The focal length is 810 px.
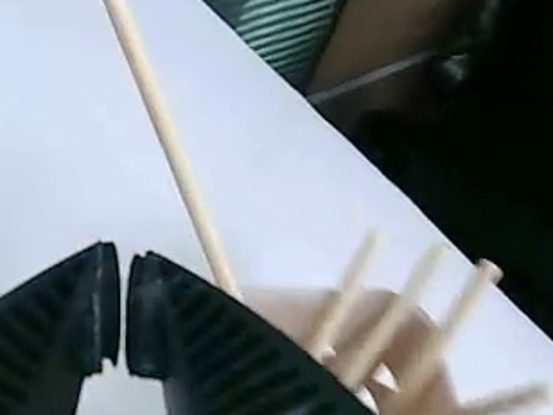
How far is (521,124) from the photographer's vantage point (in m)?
0.76

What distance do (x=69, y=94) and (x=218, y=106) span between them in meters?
0.10

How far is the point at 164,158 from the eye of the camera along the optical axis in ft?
1.64

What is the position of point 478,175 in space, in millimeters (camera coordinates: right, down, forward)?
(195, -33, 819)

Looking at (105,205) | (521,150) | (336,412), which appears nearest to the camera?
(336,412)

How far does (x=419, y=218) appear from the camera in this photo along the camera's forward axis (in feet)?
1.76

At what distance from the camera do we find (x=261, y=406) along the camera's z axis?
9.9 cm

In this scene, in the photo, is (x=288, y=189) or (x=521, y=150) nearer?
(x=288, y=189)

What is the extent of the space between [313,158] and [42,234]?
19.3cm

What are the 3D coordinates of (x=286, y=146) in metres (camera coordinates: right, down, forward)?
(0.007, -0.041, 0.543)

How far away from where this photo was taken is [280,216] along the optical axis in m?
0.50

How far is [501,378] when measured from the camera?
1.567 feet

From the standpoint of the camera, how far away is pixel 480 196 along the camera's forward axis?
0.82m

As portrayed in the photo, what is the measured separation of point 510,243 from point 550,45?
192 mm

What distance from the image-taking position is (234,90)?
0.56m

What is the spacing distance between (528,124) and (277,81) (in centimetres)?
28.1

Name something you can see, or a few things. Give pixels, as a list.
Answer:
- basket (298,331)

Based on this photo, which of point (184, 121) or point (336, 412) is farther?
point (184, 121)
